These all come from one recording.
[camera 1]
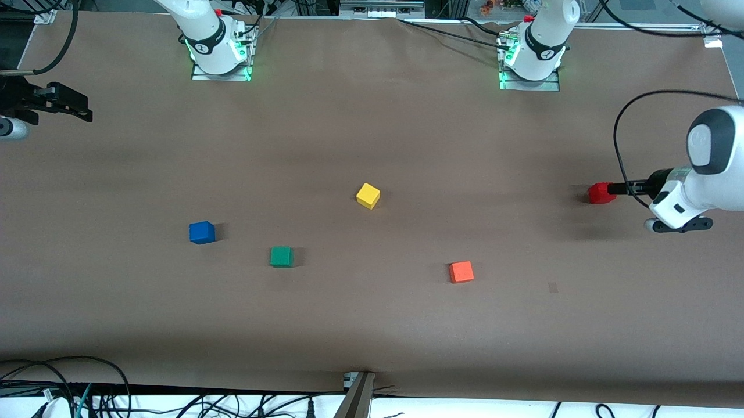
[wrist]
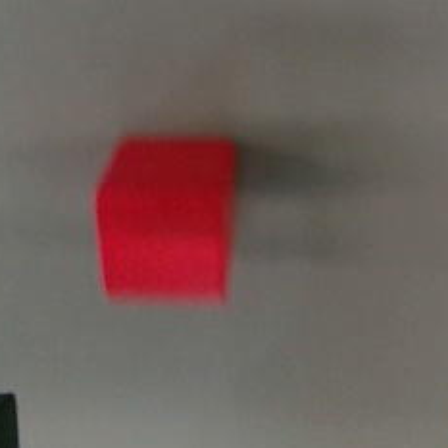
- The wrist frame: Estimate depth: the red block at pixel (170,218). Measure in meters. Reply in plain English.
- It's roughly 0.276 metres from the lens.
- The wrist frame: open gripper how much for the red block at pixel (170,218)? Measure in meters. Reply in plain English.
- Approximately 0.051 metres.
